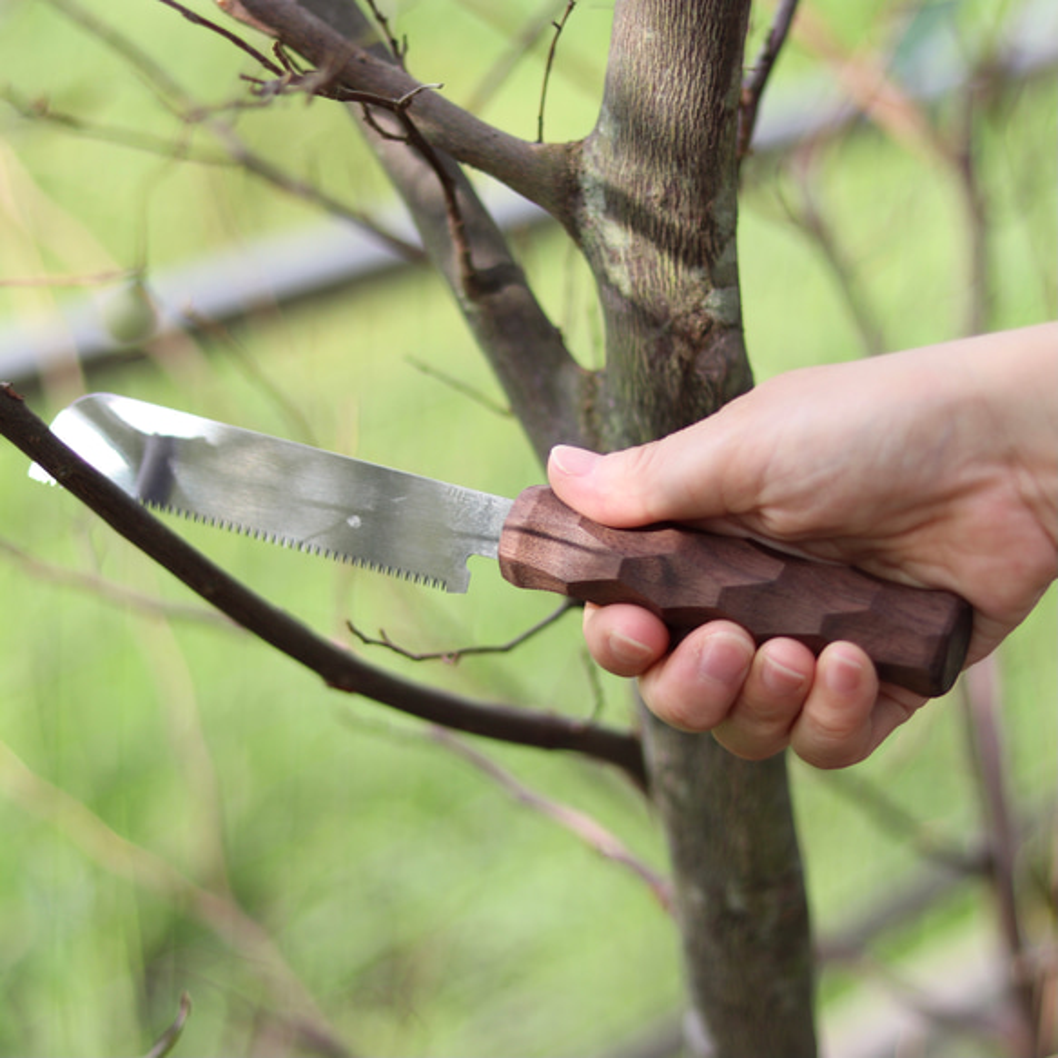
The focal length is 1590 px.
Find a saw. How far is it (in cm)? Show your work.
Location: (510, 532)
Endpoints: (60, 438), (968, 641)
Size in pixels = sqrt((968 - 60)**2 + (641 - 438)**2) = 930 px
Real size ~ 22.6 cm
Depth = focal length * real size / size in pixels = 1590 * 22.6 / 930 = 38.6 cm
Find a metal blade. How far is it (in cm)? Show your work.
Location: (285, 489)
Endpoints: (53, 427), (496, 547)
Size in pixels = sqrt((496 - 53)**2 + (547 - 427)**2) = 459 px
Real size ~ 11.2 cm
Depth = focal length * real size / size in pixels = 1590 * 11.2 / 459 = 38.8 cm
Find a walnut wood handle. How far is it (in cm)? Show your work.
Location: (735, 588)
Endpoints: (503, 530), (968, 643)
Size in pixels = sqrt((968 - 503)**2 + (643 - 530)**2) = 479 px
Real size ~ 11.2 cm
Depth = focal length * real size / size in pixels = 1590 * 11.2 / 479 = 37.2 cm
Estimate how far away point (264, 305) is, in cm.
53.9
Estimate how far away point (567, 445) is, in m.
0.367
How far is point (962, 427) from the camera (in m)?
0.386
